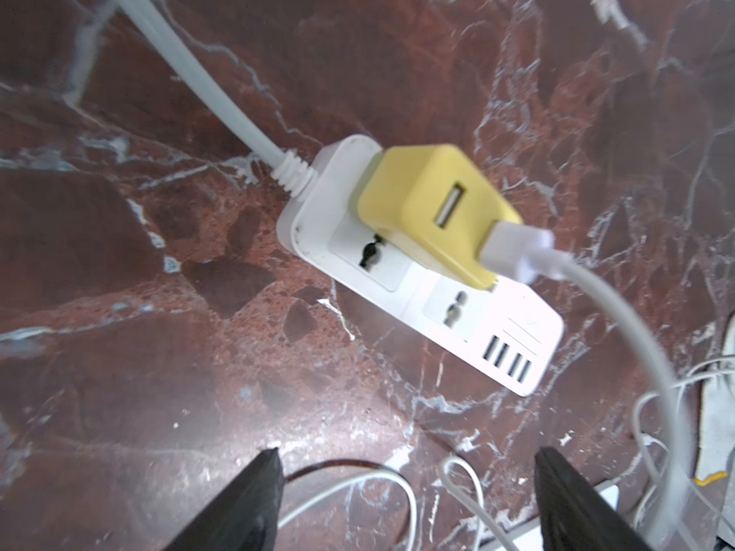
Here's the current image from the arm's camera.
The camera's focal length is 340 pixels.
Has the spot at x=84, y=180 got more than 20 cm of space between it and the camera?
No.

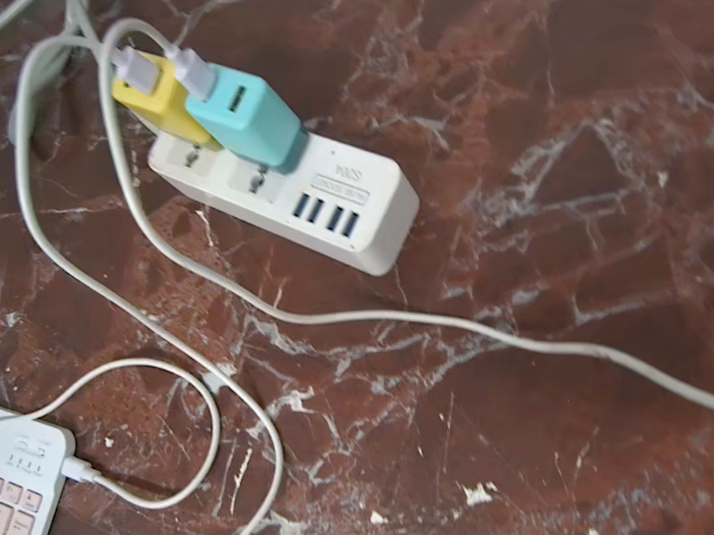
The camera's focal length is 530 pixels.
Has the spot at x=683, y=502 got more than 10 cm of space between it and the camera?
Yes.

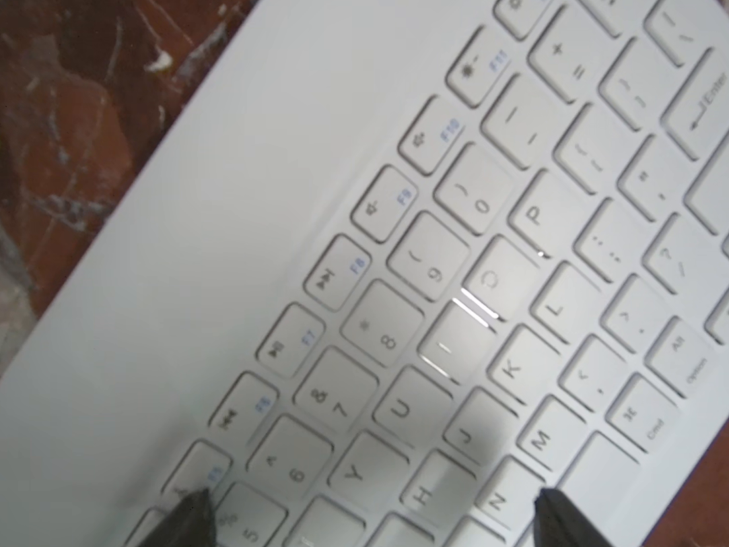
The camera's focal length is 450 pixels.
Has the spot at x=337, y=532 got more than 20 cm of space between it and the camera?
No.

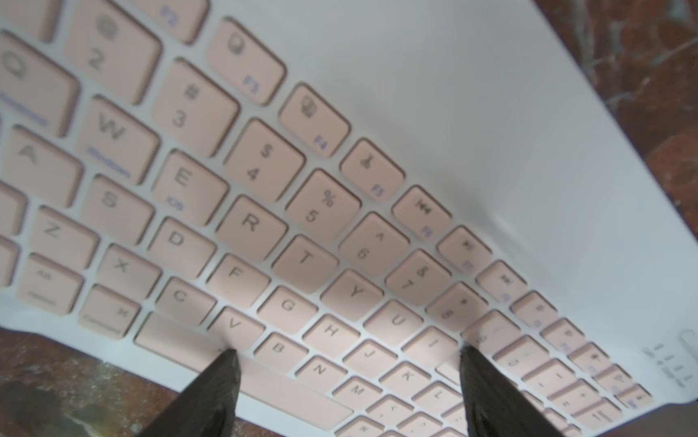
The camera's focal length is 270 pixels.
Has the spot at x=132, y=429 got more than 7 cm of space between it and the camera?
Yes.

